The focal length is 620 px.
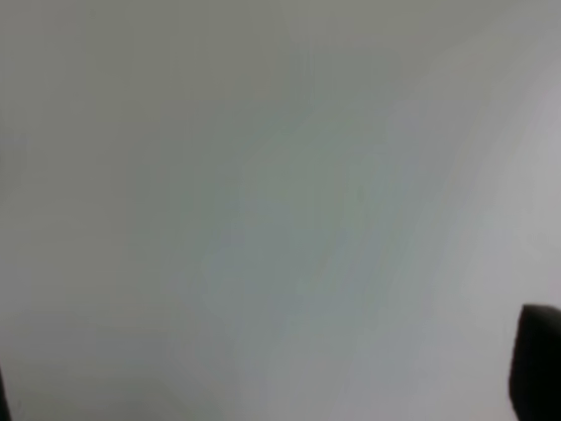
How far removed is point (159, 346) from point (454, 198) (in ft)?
0.743

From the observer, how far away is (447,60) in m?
0.517

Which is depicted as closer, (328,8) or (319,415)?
(319,415)

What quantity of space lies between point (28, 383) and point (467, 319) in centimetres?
26.8

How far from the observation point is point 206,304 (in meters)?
0.395

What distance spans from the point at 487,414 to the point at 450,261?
101 millimetres

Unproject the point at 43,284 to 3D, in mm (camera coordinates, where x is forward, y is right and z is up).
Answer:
(403, -152, -47)

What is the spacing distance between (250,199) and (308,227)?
0.047m

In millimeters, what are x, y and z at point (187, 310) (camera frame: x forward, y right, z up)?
(393, -59, -63)

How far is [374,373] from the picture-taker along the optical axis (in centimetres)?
36.9

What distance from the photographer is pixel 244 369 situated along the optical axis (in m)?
0.371

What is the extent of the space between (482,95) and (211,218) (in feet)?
0.786

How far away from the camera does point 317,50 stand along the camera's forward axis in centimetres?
52.4

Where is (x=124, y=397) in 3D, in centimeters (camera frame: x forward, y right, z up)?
(36.2, -9.0, -10.9)

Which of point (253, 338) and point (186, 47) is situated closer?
point (253, 338)

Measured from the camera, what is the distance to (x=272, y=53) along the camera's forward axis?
522 millimetres

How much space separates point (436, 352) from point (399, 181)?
0.429 ft

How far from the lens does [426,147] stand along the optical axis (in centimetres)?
46.6

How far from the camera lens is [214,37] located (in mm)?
532

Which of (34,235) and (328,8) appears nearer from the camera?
(34,235)

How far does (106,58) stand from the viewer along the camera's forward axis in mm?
518
